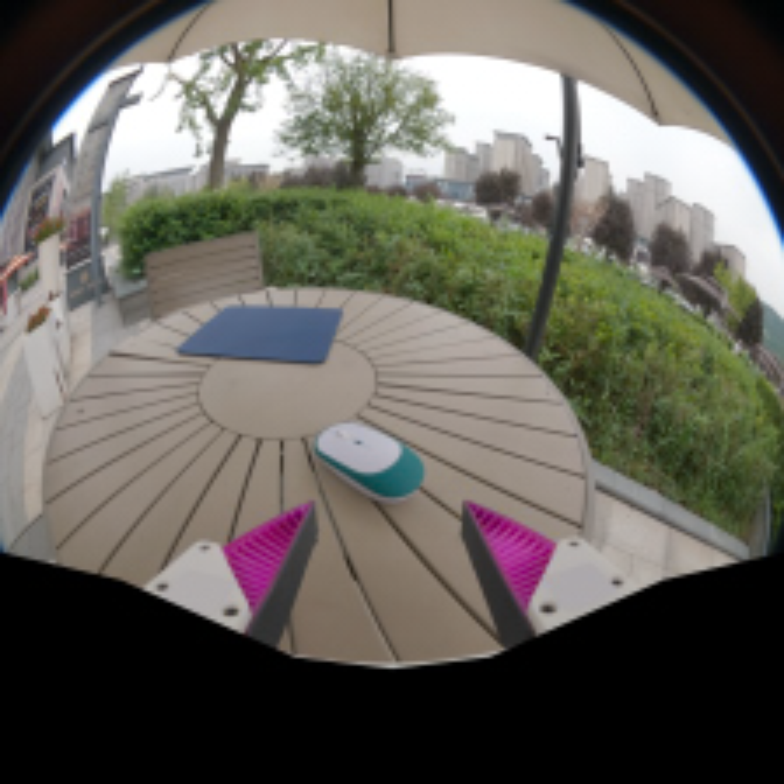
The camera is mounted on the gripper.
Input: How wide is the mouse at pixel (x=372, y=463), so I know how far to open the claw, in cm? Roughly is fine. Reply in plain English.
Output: The physical width of the mouse at pixel (x=372, y=463) comes out to 5 centimeters.
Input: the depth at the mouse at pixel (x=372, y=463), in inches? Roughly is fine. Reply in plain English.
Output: From the lens, the mouse at pixel (x=372, y=463) is about 9 inches away.
